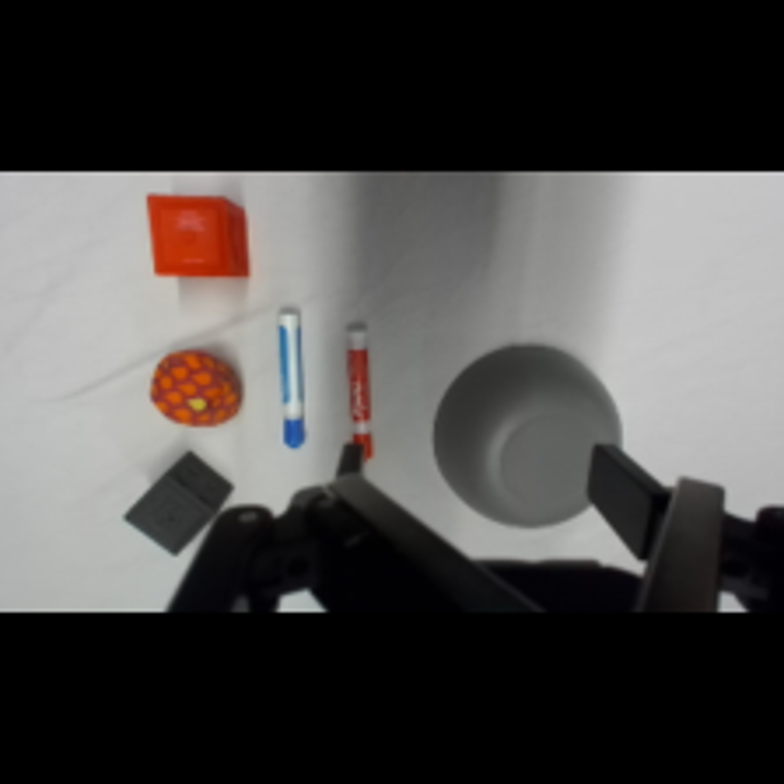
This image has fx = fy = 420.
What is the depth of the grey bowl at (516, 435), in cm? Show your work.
Actual size: about 16.1 cm
Edges: (483, 513), (566, 355)
Apparent size = sqrt((566 - 483)^2 + (513 - 355)^2) = 178 px
Depth = focal length * actual size / apparent size = 420 * 16.1 / 178 = 38.0 cm
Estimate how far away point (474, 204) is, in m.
0.36
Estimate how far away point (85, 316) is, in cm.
36.7
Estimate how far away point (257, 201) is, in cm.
35.3
